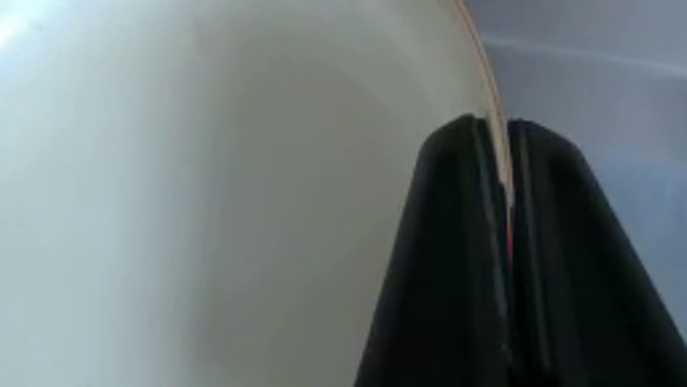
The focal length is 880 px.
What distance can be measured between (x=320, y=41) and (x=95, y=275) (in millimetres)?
64

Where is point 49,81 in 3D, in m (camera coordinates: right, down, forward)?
(-0.059, -0.023, 0.183)

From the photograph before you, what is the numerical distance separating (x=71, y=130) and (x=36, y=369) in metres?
0.047

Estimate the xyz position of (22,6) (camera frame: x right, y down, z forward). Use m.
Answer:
(-0.064, -0.038, 0.182)

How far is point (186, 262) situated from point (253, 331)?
0.020 meters

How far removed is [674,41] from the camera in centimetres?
51.1

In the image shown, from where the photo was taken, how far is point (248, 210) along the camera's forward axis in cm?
17.1

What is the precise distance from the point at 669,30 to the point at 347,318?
422 mm

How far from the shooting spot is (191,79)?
17.6 centimetres

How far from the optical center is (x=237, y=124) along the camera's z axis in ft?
0.568

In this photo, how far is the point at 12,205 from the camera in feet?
0.597

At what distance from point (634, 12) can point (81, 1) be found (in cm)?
41.9

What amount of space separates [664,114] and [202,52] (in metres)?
0.672

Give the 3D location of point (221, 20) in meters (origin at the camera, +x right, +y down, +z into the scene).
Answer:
(-0.023, -0.034, 0.174)

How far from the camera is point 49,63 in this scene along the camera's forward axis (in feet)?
0.599

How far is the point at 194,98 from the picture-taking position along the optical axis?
176 millimetres

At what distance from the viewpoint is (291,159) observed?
16.9cm

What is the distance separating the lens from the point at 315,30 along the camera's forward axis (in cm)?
16.6
